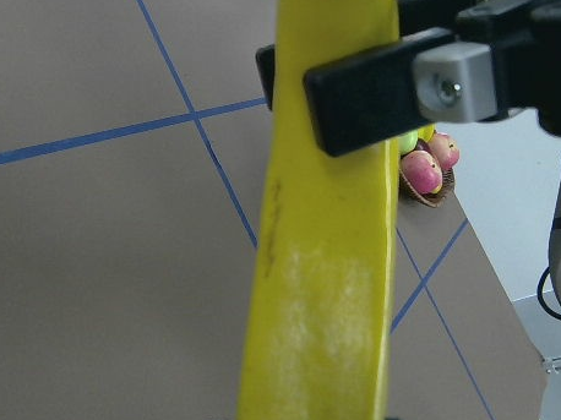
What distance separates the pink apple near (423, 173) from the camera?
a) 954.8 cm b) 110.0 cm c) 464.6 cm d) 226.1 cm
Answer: b
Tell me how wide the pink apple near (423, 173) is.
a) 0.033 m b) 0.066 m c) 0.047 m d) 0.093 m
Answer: b
